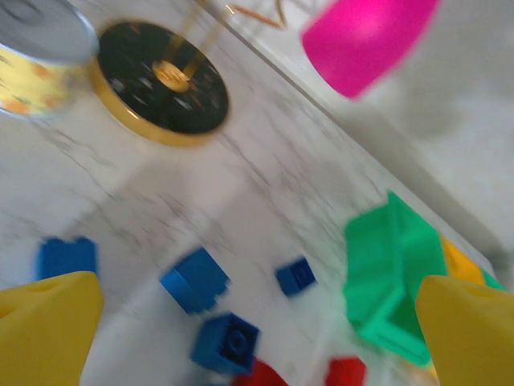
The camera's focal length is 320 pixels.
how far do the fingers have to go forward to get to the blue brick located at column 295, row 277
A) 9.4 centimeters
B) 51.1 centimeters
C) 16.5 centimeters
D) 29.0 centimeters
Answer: C)
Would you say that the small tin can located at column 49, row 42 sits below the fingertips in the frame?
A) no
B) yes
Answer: A)
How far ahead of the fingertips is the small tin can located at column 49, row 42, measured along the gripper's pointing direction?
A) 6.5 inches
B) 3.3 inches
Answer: A)
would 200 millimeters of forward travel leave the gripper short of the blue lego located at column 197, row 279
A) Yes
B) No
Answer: B)
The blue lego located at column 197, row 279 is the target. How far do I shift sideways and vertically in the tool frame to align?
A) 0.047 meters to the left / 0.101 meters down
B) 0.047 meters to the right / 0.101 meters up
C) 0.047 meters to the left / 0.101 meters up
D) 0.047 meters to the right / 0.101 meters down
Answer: A)
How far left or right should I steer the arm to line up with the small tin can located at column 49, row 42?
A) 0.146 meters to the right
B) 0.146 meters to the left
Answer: B)
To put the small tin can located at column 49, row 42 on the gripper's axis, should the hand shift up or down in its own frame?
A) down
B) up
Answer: B)
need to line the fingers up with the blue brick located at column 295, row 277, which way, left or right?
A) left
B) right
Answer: B)
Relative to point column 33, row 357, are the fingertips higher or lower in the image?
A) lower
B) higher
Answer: B)
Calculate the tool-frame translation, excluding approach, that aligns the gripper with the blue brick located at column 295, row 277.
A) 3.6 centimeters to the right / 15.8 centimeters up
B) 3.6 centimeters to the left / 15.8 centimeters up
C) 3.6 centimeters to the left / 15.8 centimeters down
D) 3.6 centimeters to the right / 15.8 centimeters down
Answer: D)
